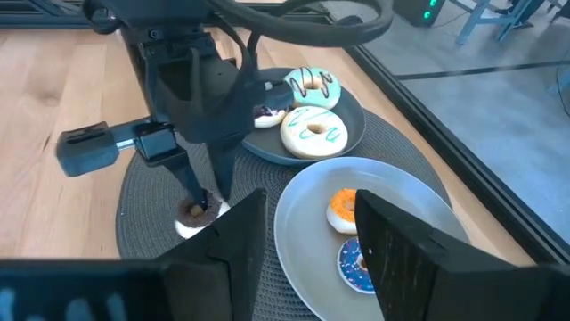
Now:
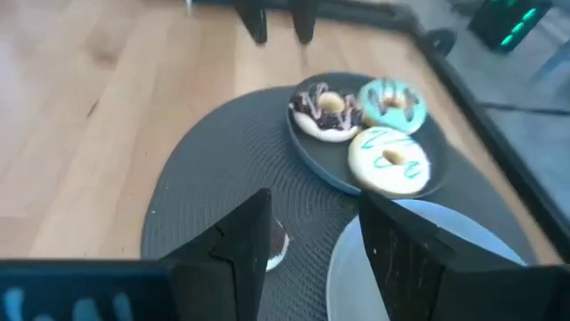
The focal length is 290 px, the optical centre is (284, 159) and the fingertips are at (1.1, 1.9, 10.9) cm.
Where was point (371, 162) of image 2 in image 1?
[298, 135]
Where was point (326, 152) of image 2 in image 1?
[264, 136]
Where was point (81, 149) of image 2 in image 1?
[44, 178]
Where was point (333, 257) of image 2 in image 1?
[276, 219]
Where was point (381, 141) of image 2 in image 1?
[304, 117]
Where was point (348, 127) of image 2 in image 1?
[275, 112]
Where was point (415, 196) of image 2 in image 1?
[339, 154]
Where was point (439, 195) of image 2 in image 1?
[358, 149]
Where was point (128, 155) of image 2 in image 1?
[90, 174]
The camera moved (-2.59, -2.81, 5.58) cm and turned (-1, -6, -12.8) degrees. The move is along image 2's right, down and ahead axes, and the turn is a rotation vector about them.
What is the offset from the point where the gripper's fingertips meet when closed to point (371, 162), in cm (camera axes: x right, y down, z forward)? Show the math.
Match in image 1: (298, 135)
Lens distortion: small
Without the rotation = (298, 135) rotated by (1, 6, 12.8) degrees = (334, 137)
Shift in x = 334 - 371 = -37 px
Pixels from centre = 334 - 284 = 50 px
Depth = (focal length × move right - pixels from centre × move ahead) / shift = (290 × (-2.59) - 50 × 5.58) / (-37) = (-751.1 - 279) / (-37) = -1030.1 / (-37) = 27.8 cm
Right of the camera = (x - centre x) × depth / focal length = (371 - 284) × 27.8 / 290 = 8.3 cm
Down from the camera = (y - centre y) × depth / focal length = (162 - 159) × 27.8 / 290 = 0.3 cm
Offset = (right, down, depth) - fingertips = (8.3, 0.3, 27.8) - (1.1, 1.9, 10.9) = (7.2, -1.6, 16.9) cm
Between the fingers? no
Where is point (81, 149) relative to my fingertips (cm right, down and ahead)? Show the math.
Match in image 1: (44, 178)
Lens distortion: small
Without the rotation = (44, 178) rotated by (1, 6, 12.8) degrees = (93, 125)
Shift in y = 125 - 149 = -24 px
Pixels from centre = 125 - 159 = -34 px
Depth = (focal length × move down - pixels from centre × move ahead) / shift = (290 × (-2.81) - (-34) × 5.58) / (-24) = (-814.9 - (-189.72)) / (-24) = -625.18 / (-24) = 26.0 cm
Right of the camera ≈ -18.4 cm
Down from the camera ≈ -0.9 cm
Offset = (right, down, depth) - fingertips = (-18.4, -0.9, 26.0) - (1.1, 1.9, 10.9) = (-19.5, -2.8, 15.1) cm
Between the fingers? no
